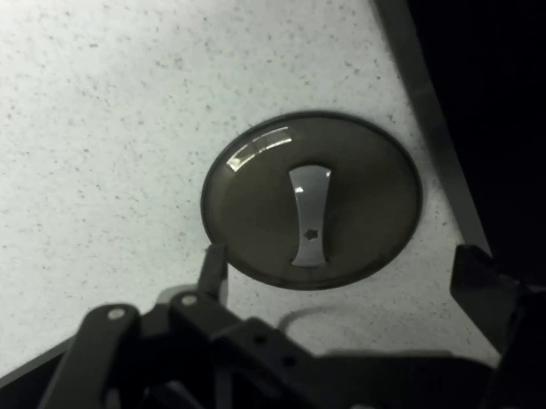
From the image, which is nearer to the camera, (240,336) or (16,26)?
(240,336)

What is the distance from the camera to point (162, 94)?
0.183 metres

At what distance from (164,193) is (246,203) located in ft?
0.142

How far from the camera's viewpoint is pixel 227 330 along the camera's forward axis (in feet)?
0.311

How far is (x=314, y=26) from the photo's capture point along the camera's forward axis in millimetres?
167

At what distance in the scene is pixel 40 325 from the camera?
0.277m

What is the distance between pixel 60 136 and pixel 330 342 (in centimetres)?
21.4

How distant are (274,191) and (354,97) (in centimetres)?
5.9

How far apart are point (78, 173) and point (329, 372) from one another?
6.85 inches

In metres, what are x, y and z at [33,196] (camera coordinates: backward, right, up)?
(-0.215, -0.126, 0.004)

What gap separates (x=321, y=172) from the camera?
20.3 cm

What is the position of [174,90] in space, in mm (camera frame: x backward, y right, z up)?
(-182, -43, 50)

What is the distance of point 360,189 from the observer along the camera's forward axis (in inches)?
8.30

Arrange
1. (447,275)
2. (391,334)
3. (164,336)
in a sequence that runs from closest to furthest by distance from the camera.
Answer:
(164,336)
(447,275)
(391,334)

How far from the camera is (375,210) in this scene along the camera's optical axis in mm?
219

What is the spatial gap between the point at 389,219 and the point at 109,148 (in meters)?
0.147

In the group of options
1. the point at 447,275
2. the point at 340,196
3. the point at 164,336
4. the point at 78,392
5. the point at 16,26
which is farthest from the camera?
the point at 447,275

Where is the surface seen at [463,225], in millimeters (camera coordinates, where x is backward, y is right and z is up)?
(-223, 100, -11)

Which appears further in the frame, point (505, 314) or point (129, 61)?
point (129, 61)

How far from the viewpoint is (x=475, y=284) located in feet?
0.477

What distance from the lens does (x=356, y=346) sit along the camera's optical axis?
295mm

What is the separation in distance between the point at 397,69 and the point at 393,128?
0.027 m

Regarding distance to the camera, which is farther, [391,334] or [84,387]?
[391,334]
